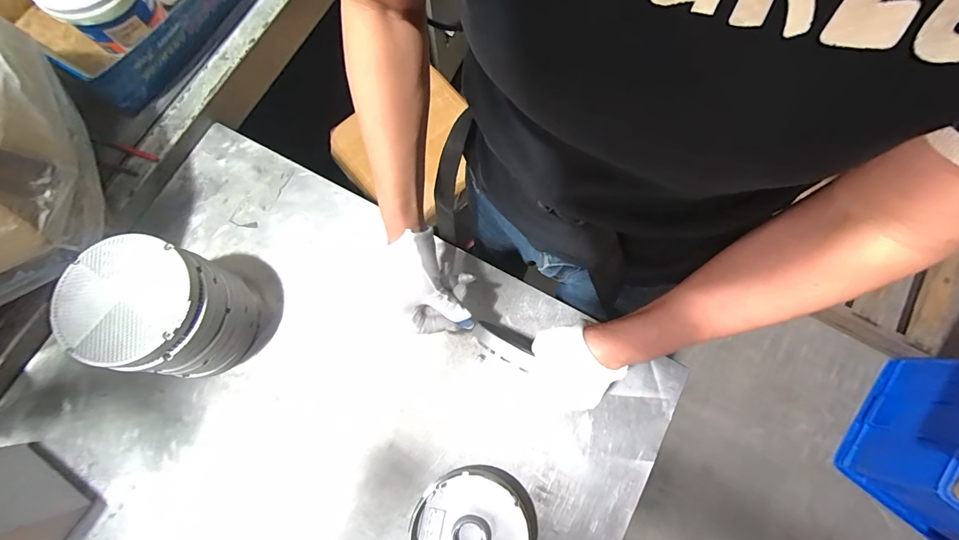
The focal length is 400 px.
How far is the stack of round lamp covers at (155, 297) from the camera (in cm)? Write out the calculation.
Endpoints: (52, 294), (261, 315)
True span ≈ 26.4 cm
Apparent span = √((261 − 52)² + (315 − 294)²) = 210 px
Distance from the camera = focal length × true span / apparent span = 400 × 26.4 / 210 = 50.3 cm
